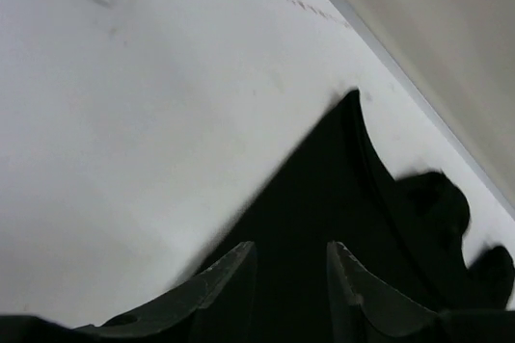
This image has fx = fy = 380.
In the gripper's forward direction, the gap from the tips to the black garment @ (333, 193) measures 13.0 centimeters.
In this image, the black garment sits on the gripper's right.
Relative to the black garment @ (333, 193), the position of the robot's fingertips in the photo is lower.
